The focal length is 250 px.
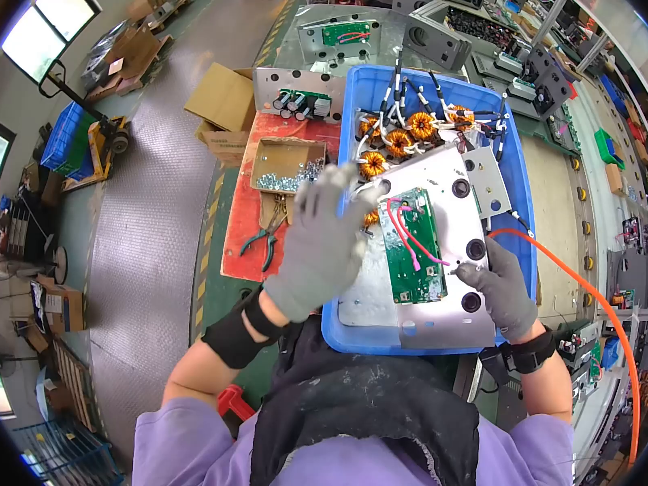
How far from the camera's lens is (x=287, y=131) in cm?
66.6

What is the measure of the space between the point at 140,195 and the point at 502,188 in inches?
86.99

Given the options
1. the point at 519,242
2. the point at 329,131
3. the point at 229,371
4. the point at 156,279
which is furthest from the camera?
the point at 156,279

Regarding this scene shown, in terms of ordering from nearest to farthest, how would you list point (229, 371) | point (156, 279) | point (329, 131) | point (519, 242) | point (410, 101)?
point (229, 371) → point (519, 242) → point (410, 101) → point (329, 131) → point (156, 279)

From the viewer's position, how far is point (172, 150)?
1.608 metres

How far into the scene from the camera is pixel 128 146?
166.4 cm

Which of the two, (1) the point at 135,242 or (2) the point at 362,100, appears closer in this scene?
(2) the point at 362,100

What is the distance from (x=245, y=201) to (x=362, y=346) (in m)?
0.477

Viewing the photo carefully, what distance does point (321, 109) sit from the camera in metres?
0.602

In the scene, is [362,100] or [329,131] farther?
[329,131]

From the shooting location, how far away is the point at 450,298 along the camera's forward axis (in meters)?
0.293

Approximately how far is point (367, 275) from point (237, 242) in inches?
13.47

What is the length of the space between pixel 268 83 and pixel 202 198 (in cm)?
113.4

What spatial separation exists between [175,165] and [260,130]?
4.258ft

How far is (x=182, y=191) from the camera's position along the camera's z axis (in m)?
1.536

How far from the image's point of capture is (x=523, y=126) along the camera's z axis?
0.614m

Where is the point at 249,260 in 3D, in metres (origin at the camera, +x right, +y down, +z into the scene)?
(-0.192, 0.045, 0.619)

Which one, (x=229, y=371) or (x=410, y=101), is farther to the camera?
(x=410, y=101)

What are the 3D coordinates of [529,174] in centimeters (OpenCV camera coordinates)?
(79.7, -26.2, 68.6)

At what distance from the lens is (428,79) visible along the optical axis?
0.462 metres

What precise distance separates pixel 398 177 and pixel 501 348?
29.1cm

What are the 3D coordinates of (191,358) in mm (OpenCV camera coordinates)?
(-161, 141, 246)

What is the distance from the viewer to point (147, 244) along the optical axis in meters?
1.498
